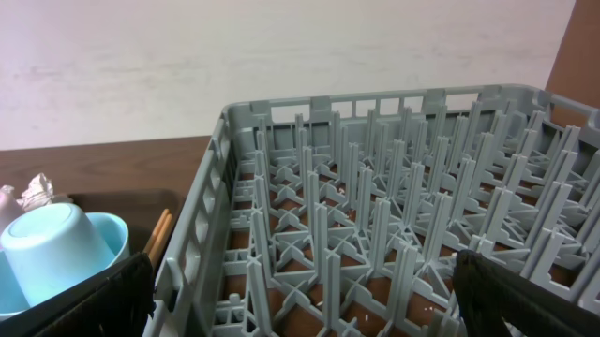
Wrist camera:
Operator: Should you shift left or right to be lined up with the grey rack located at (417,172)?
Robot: Right.
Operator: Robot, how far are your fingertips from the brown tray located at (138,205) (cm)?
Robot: ~38.7 cm.
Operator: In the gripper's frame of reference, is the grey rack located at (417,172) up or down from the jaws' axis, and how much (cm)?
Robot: Down 6.2 cm.
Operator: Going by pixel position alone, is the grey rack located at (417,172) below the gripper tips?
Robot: No.
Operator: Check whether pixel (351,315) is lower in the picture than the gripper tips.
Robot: Yes.
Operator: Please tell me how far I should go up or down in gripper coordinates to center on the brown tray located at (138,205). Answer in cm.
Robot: Down 14.9 cm.
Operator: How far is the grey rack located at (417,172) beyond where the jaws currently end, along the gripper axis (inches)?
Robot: ~8.1 in.
